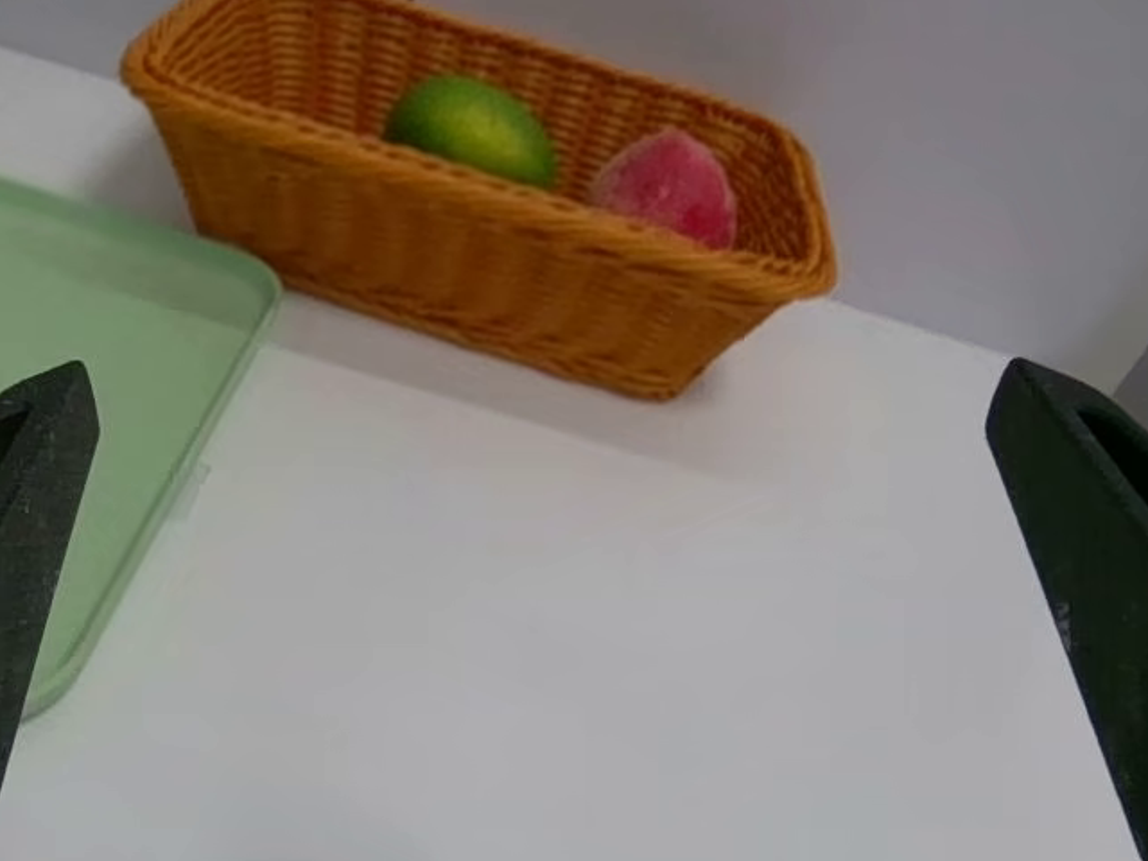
Question: I'd like the real length of the orange basket, please. Report lengths in inches.
Answer: I'd guess 10.8 inches.

Question: How far is the orange basket seen at (467,262) from the pink-red fruit seen at (662,187) (inches)?
Answer: Close to 4.0 inches.

Question: How far away from the viewer does the pink-red fruit sit (inches)?
Answer: Maybe 19.9 inches.

